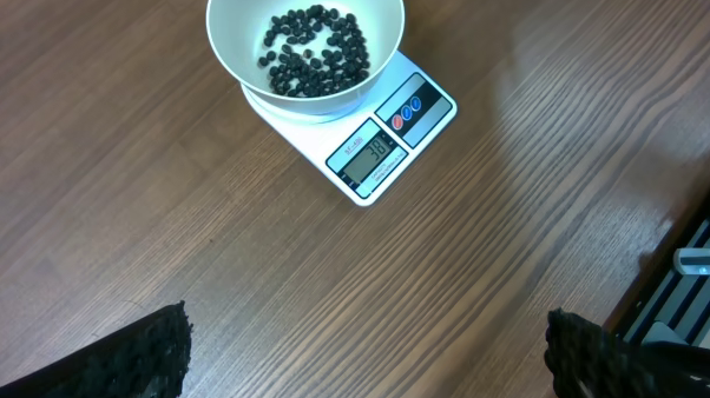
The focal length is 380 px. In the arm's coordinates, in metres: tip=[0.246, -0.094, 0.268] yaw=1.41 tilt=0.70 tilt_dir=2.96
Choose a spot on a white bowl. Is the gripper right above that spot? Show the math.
White bowl: pixel (248, 1)
Going straight down, the gripper lands at: (369, 297)
Error right in the picture ≈ -0.118 m
Error up in the picture ≈ 0.269 m
Picture right, in the arm's axes = (cos(yaw), sin(yaw)) = (cos(1.41), sin(1.41)) = (0.160, 0.987)
Picture up, in the arm's axes = (-sin(yaw), cos(yaw)) = (-0.987, 0.160)
Move = error right × picture right + error up × picture up = -0.118 × (0.160, 0.987) + 0.269 × (-0.987, 0.160) = (-0.284, -0.073) m
Goal = tip + move = (0.246, -0.094) + (-0.284, -0.073) = (-0.038, -0.167) m
Distance to move = √((-0.284)² + (-0.073)²) = 0.293 m
Lined up (within 0.02 m)? 0.293 ≥ 0.02, so no
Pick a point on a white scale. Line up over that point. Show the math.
White scale: pixel (363, 143)
Going straight down, the gripper lands at: (369, 297)
Error right in the picture ≈ -0.008 m
Error up in the picture ≈ 0.150 m
Picture right, in the arm's axes = (cos(yaw), sin(yaw)) = (cos(1.41), sin(1.41)) = (0.160, 0.987)
Picture up, in the arm's axes = (-sin(yaw), cos(yaw)) = (-0.987, 0.160)
Move = error right × picture right + error up × picture up = -0.008 × (0.160, 0.987) + 0.150 × (-0.987, 0.160) = (-0.149, 0.016) m
Goal = tip + move = (0.246, -0.094) + (-0.149, 0.016) = (0.097, -0.078) m
Distance to move = √((-0.149)² + 0.016²) = 0.150 m
Lined up to begin with (within 0.02 m)? 0.150 ≥ 0.02, so no
